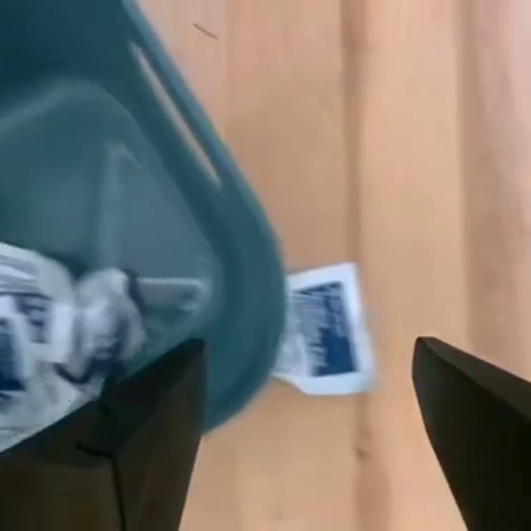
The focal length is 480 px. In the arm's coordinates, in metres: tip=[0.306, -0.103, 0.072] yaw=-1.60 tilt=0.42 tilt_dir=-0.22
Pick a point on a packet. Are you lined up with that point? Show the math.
Packet: pixel (326, 359)
Where the gripper would land: (276, 333)
Error right in the picture ≈ 0.018 m
Error up in the picture ≈ -0.009 m
Picture right, in the arm's axes = (cos(yaw), sin(yaw)) = (cos(-1.60), sin(-1.60)) = (-0.029, -1.000)
Picture up, in the arm's axes = (-sin(yaw), cos(yaw)) = (1.000, -0.029)
Move = error right · picture right + error up · picture up = 0.018 · (-0.029, -1.000) + (-0.009) · (1.000, -0.029) = (-0.010, -0.018) m
Goal = tip + move = (0.306, -0.103) + (-0.010, -0.018) = (0.296, -0.121) m
Length of the move = √((-0.010)² + (-0.018)²) = 0.021 m
Lined up (within 0.02 m)? 0.021 ≥ 0.02, so no
